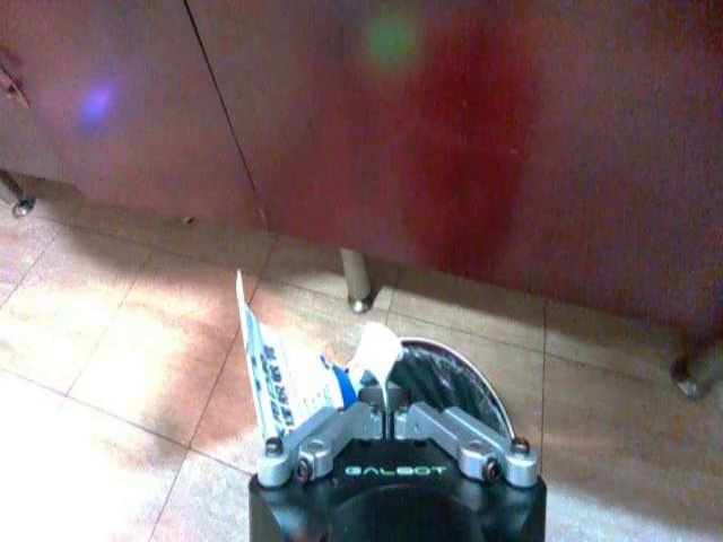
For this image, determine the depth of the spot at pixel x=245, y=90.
455 mm.

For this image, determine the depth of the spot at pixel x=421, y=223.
507 mm.

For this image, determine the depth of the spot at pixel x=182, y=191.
642 mm.

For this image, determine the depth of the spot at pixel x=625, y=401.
629 mm.

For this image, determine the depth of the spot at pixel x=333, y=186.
517 mm.

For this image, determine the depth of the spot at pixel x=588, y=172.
379 mm.

